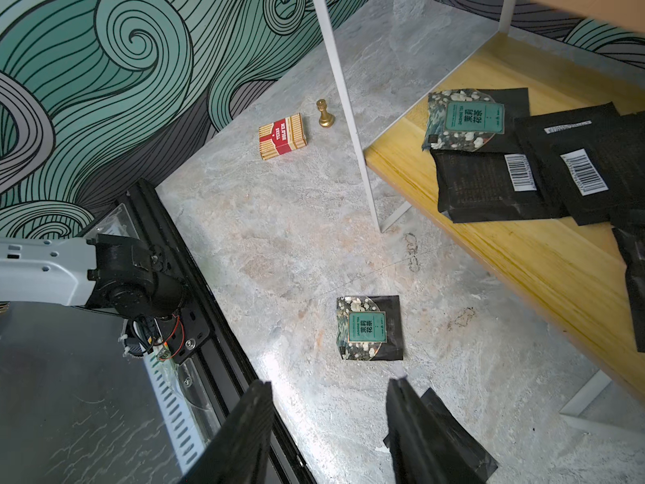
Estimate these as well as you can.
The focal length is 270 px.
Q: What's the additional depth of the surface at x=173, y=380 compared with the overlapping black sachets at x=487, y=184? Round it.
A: 19cm.
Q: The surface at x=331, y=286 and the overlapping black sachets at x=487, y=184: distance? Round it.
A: 24cm.
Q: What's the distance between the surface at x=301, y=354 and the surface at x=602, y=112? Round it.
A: 39cm.
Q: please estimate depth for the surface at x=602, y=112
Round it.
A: 22cm.
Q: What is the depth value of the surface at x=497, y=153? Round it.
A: 23cm.
